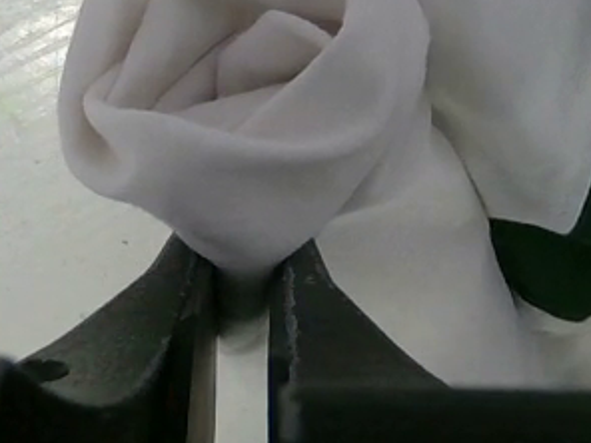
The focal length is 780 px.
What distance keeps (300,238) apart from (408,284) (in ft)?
0.141

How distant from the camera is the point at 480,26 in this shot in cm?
14.1

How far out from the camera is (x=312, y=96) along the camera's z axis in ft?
0.430

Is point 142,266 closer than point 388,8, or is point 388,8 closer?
point 388,8

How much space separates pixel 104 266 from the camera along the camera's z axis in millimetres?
195

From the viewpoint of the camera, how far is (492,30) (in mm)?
142

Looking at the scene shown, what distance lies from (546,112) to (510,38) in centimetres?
2.0

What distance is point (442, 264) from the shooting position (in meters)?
0.175

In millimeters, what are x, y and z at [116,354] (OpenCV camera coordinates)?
(-18, 13, 81)

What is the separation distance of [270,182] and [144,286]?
0.033 m

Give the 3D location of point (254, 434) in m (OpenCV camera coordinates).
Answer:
(-0.013, 0.066, 0.252)

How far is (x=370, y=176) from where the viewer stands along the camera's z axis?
0.151 meters

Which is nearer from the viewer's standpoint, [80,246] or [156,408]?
[156,408]

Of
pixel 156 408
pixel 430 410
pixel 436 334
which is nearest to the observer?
pixel 430 410

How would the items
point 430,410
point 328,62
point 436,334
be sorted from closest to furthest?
1. point 430,410
2. point 328,62
3. point 436,334

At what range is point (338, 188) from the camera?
139 mm

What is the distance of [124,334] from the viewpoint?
0.288 ft

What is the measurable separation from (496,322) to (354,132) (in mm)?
90

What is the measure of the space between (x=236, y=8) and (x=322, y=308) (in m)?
0.063

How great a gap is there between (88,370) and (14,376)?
0.036 meters

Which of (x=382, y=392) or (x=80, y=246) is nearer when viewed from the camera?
(x=382, y=392)

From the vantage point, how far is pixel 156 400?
2.73 inches

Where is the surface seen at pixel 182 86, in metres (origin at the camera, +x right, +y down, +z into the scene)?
(-0.020, -0.024, 0.140)
